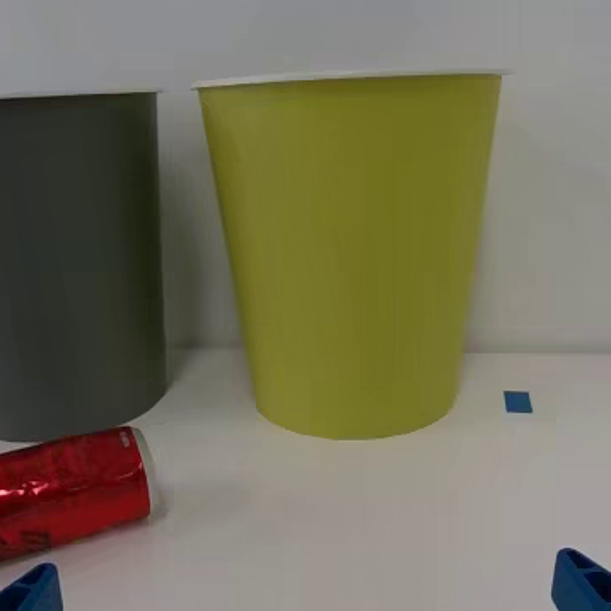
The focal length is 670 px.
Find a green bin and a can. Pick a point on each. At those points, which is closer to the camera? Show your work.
Green bin: pixel (352, 253), depth ≈ 40.2 cm
Can: pixel (45, 495), depth ≈ 34.0 cm
Compare the depths: 34.0 < 40.2
Closer: can
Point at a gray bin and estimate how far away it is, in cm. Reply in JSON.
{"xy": [45, 263], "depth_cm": 42.4}
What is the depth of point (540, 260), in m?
0.570
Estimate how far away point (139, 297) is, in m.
0.484
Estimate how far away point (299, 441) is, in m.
0.465
